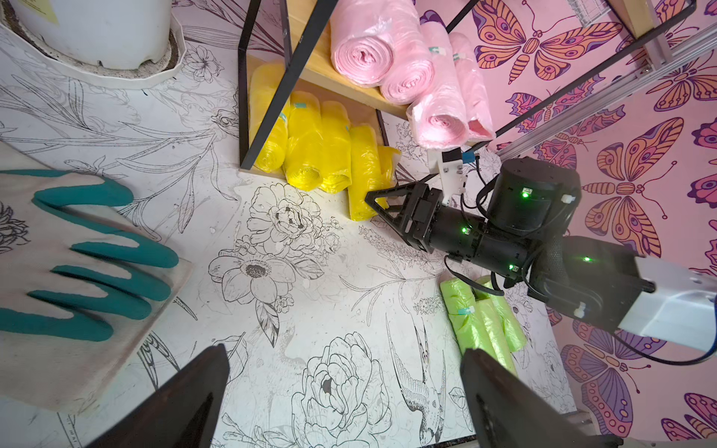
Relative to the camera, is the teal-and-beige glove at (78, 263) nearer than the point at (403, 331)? Yes.
